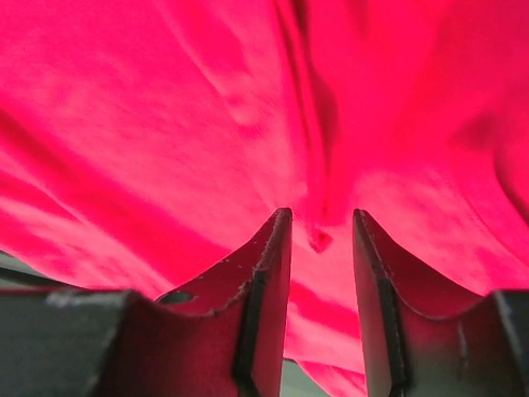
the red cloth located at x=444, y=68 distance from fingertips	71 millimeters
